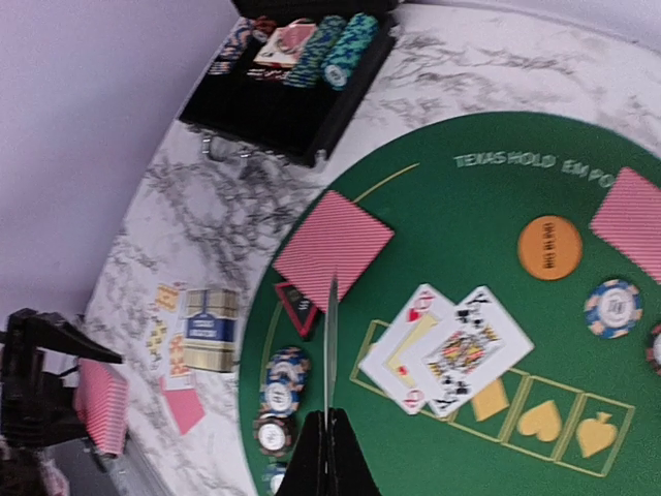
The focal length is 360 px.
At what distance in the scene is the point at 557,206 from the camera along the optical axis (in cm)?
23.5

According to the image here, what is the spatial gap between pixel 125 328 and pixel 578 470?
0.592 metres

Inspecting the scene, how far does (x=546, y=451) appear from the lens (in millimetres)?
192

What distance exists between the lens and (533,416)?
0.675 ft

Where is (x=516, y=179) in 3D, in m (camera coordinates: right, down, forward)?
(0.159, -0.054, 0.258)

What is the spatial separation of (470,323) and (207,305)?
0.892ft

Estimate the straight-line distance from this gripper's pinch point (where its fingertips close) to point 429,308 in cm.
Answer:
19.6

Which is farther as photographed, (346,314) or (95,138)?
(95,138)

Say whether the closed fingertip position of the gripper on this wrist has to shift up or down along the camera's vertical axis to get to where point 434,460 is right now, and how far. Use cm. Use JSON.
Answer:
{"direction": "down", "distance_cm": 11.5}

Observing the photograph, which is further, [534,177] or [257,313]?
[257,313]

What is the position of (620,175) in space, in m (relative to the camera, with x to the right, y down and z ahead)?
(0.237, -0.056, 0.210)

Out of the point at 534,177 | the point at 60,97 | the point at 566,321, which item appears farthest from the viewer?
the point at 60,97

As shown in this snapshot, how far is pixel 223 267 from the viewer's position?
1.335ft

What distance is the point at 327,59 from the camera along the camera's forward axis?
353 mm

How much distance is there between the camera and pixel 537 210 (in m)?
0.243

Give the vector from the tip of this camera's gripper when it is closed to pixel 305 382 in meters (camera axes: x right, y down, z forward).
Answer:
(-0.017, 0.073, 0.215)

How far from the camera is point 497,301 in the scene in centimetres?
24.4

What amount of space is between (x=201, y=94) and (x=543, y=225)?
0.492 metres

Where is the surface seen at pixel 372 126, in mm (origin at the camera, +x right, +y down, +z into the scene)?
(51, -121, 349)

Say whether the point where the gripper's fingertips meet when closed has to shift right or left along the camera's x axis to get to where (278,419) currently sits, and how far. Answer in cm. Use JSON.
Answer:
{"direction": "left", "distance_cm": 4.2}

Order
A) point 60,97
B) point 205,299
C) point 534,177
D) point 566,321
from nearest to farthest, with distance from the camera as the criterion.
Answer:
point 566,321, point 534,177, point 205,299, point 60,97

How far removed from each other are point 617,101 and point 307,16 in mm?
385

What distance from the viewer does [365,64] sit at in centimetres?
34.2

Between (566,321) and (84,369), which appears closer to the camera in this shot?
(566,321)

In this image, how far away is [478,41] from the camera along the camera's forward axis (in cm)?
30.8

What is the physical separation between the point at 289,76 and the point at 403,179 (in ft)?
0.601

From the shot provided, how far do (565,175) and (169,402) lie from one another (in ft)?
1.635
